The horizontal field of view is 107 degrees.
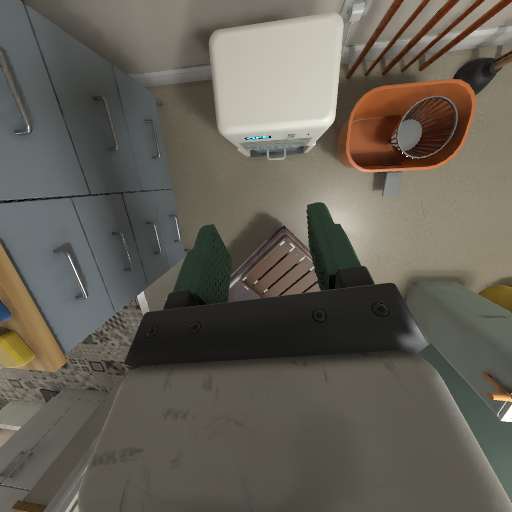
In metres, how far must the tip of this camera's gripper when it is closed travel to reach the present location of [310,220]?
0.036

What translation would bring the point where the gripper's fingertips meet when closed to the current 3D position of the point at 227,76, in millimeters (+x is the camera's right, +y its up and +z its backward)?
(-77, 436, -341)

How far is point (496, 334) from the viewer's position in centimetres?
74.4

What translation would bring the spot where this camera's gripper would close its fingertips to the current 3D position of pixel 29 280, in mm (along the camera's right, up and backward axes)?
(-532, -71, -307)

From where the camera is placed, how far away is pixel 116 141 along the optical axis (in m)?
0.626

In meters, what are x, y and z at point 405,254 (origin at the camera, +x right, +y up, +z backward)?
(0.885, 0.009, -1.115)

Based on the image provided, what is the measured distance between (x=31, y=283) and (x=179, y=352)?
0.627m

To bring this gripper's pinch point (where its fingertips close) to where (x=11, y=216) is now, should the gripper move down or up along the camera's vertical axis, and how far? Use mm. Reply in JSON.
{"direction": "up", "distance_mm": 72}

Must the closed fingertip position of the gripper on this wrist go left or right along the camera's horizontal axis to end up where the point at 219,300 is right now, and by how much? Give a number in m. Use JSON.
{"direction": "left", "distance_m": 0.028}

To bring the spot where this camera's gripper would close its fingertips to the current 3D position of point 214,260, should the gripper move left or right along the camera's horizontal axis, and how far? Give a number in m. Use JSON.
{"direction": "left", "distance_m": 0.031}

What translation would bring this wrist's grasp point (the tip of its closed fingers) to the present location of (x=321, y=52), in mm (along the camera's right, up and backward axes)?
(146, 457, -305)

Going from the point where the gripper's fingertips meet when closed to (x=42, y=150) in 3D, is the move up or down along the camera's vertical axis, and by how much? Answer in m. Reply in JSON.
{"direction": "up", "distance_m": 0.245}

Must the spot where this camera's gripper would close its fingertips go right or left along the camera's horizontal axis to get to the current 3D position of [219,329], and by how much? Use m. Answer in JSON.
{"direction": "left", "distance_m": 0.018}

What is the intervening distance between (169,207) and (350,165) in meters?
0.903

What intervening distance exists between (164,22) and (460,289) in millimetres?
1764

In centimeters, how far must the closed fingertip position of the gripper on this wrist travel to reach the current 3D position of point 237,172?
103.4

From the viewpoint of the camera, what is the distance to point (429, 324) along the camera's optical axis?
1.025 metres

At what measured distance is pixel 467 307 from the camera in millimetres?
904

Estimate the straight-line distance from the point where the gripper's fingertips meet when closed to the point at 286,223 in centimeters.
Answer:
102.8

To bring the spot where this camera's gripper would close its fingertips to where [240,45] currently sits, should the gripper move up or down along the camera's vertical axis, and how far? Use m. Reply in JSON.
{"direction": "up", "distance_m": 0.486}
